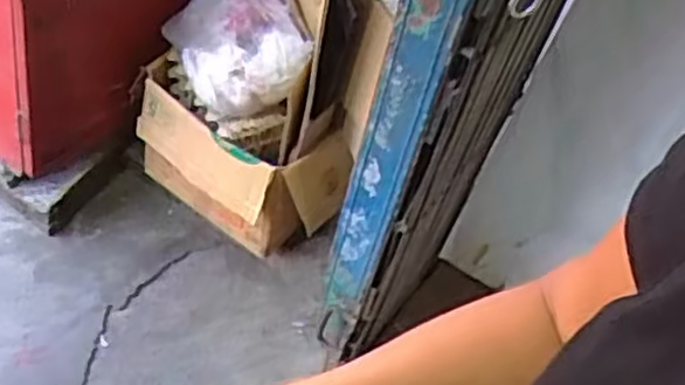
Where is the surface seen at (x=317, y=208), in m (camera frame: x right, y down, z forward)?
(-0.054, 0.032, 1.554)

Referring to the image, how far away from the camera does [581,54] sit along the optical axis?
1291mm

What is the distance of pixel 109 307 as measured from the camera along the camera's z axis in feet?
5.161

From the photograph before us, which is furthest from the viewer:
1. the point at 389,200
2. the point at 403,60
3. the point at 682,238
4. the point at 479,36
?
the point at 389,200

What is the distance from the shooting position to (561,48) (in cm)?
130.1

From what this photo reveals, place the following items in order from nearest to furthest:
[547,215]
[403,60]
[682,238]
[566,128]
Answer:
1. [682,238]
2. [403,60]
3. [566,128]
4. [547,215]

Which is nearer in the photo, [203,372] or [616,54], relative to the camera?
[616,54]

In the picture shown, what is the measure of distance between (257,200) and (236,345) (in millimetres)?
326

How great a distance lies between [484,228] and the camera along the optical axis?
166.2 centimetres

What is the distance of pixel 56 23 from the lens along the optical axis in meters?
1.347

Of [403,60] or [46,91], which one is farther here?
[46,91]

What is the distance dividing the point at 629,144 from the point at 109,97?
0.968 meters

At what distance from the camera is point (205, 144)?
1.458 meters

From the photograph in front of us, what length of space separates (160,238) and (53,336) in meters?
0.332

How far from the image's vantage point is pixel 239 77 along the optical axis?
140.6cm

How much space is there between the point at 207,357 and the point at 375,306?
382 millimetres

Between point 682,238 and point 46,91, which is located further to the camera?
point 46,91

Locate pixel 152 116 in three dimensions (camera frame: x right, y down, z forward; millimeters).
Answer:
(-375, -149, 1508)

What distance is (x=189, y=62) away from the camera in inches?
58.33

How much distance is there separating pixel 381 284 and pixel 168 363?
1.584ft

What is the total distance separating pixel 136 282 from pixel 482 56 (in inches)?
37.95

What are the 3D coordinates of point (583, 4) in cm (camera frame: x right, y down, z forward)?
(35.0, -28.1, 125.0)

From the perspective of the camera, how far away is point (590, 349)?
29.8cm
